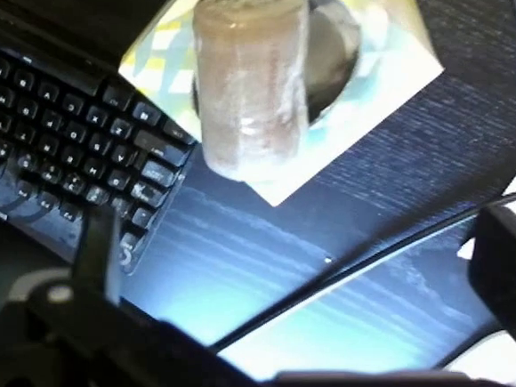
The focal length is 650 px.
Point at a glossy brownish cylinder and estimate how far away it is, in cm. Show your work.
Location: (251, 80)
Endpoints: (196, 83), (303, 83)
Span in the image = 303 - 196 = 107 px
Physical span ~ 4.9 cm
Distance from the camera = focal length * physical span / span in the image = 650 * 4.9 / 107 = 29.8 cm
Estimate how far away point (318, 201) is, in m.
0.498
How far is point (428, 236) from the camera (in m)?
0.488
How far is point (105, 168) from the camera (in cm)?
47.3
